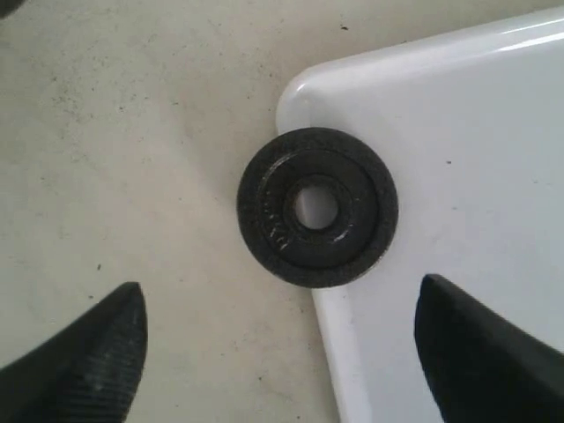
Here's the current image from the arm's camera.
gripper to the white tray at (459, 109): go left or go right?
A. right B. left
A
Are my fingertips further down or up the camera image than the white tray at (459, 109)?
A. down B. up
A
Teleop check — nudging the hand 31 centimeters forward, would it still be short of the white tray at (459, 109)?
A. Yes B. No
B
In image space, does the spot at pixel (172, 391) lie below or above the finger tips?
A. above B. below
B
